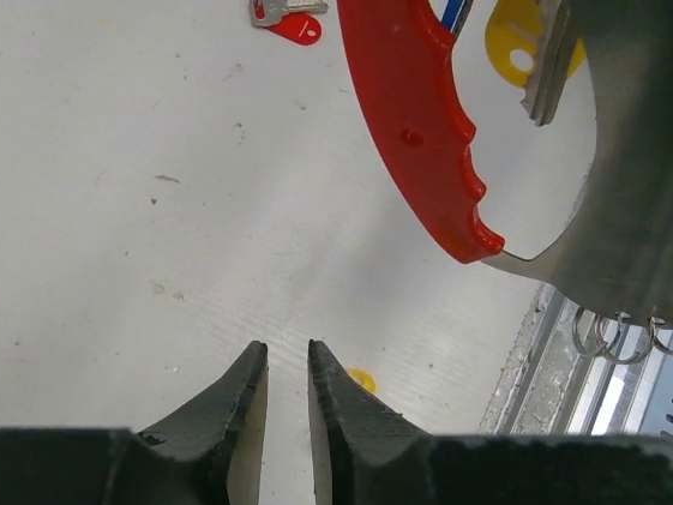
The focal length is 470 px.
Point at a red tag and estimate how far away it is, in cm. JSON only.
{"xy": [298, 26], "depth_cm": 31.2}
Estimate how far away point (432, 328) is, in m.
0.28
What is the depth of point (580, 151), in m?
0.31
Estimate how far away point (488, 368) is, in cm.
27.7
